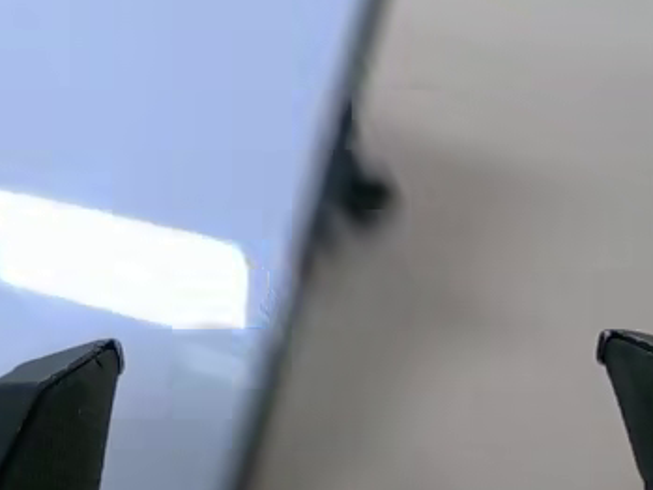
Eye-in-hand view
[request] From where this photo was taken, how far away is the spot at pixel 15,410? In inches, please.
[reply] 2.8 in
[request] In terms of distance to the camera, which is greater: the spot at pixel 296,204 or the spot at pixel 12,376?
[reply] The spot at pixel 296,204
[request] Work out how far the spot at pixel 40,367 is from the camera's viewpoint. In inches, please.
[reply] 3.4 in
